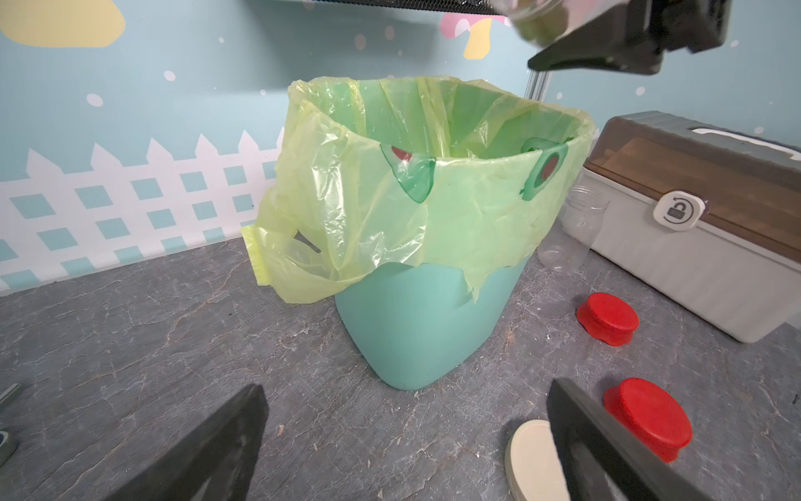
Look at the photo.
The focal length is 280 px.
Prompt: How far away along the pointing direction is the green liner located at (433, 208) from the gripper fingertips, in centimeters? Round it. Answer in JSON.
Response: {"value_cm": 8}

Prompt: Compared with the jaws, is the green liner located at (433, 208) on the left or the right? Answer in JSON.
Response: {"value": "right"}

